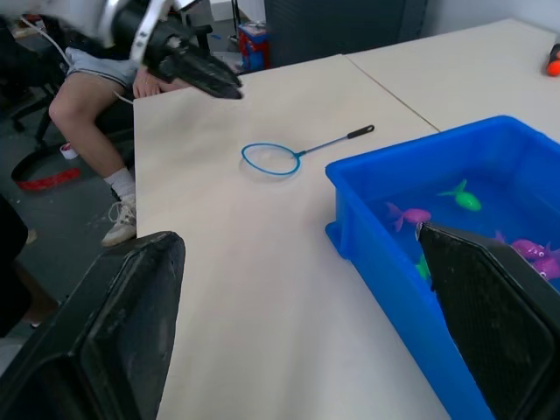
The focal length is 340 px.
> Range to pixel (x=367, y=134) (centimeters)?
45.1 cm.
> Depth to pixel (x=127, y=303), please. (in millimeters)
60 mm.
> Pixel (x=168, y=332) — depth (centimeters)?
8.0 cm.
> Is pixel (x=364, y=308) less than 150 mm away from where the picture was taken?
No.
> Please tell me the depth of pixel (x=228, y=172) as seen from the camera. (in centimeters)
41.1 cm.
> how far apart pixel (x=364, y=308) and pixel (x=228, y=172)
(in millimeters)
225 mm.
